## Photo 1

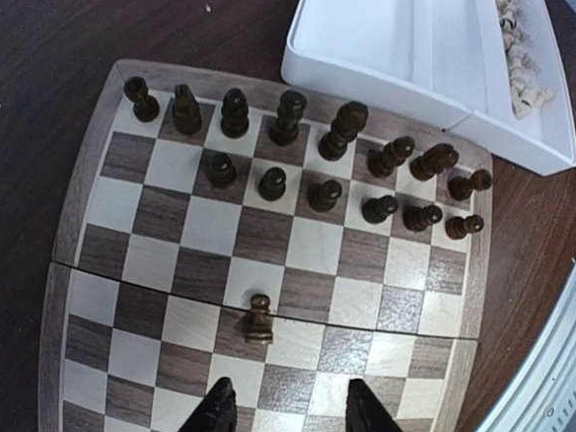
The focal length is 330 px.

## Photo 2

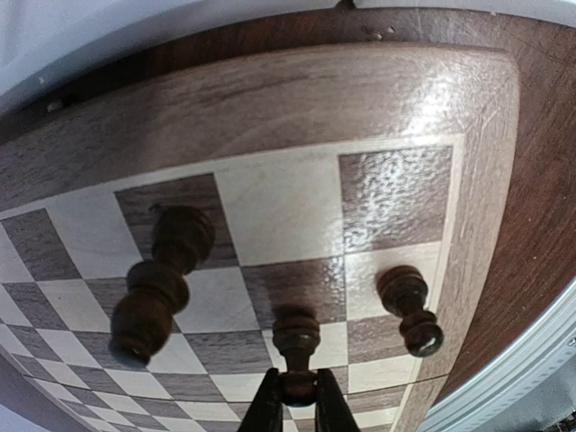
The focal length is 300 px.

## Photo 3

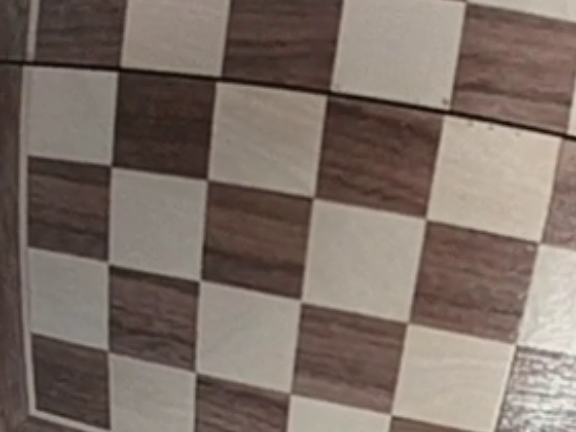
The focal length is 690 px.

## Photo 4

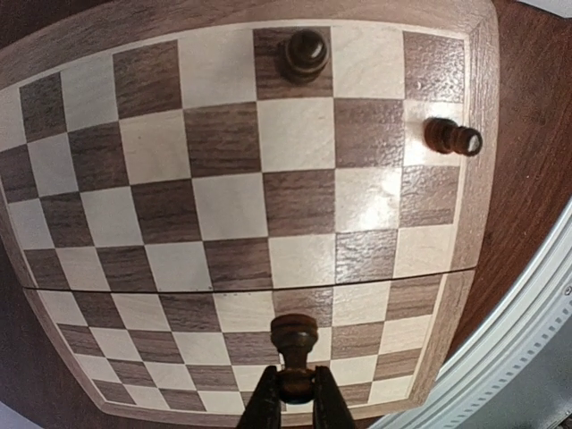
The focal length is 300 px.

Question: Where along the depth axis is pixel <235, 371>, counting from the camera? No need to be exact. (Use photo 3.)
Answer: 0.20m

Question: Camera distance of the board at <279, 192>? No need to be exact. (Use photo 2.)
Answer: 0.08m

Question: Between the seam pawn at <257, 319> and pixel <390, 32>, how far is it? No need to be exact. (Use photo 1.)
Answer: 0.25m

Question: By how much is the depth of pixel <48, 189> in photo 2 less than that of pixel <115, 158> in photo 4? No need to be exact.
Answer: 0.04m

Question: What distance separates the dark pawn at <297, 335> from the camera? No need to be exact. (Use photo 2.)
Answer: 0.09m

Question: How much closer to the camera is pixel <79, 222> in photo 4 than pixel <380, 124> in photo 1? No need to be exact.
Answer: 0.08m

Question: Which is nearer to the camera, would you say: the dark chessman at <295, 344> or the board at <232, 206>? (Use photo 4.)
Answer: The dark chessman

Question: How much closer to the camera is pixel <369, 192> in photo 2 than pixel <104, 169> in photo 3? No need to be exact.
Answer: 0.13m

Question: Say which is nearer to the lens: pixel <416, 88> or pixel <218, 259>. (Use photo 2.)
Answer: Pixel <416, 88>

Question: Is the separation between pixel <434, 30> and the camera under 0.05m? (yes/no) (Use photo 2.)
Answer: No

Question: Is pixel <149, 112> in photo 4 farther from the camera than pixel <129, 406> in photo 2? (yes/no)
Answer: No

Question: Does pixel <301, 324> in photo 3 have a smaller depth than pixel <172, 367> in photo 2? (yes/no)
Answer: No

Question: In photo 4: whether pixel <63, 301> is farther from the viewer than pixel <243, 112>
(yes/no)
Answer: Yes

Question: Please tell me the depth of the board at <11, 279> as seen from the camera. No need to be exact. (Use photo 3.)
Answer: 0.22m

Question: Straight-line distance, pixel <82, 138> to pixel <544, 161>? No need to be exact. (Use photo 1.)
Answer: 0.38m

